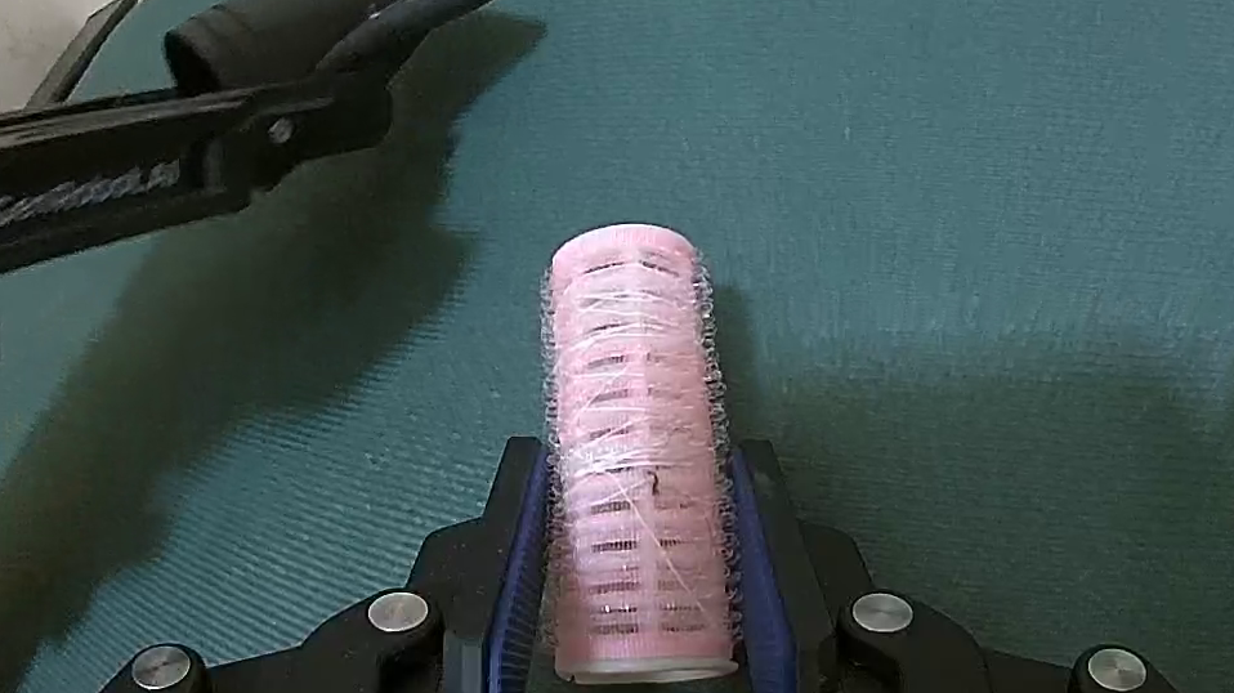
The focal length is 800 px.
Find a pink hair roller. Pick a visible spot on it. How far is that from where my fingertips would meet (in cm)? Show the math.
Where the fingertips would meet: pixel (638, 474), depth ≈ 12.9 cm
Pink hair roller: pixel (642, 499), depth ≈ 10.3 cm
Forward = object depth − fingertip depth = 10.3 − 12.9 = -2.6 cm
Right of the fingertips ≈ 0.0 cm
Down from the fingertips ≈ -0.4 cm
Distance = √(forward² + right² + down²) = √((-2.6)² + 0.0² + (-0.4)²) = 2.6 cm
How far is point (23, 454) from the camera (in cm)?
20.7
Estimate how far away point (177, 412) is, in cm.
19.4
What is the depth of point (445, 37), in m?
0.238
